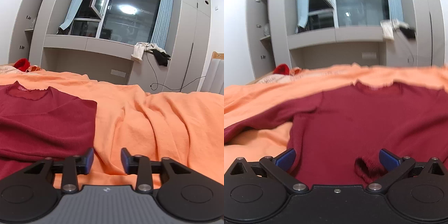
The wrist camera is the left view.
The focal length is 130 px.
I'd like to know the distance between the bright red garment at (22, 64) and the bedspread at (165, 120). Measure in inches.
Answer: 52
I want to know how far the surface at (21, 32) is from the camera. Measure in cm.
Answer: 133
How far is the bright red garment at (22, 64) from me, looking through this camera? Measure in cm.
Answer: 98
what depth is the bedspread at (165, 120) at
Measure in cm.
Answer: 27
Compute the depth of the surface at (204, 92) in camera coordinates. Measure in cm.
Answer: 37
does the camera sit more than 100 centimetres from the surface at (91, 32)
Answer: Yes
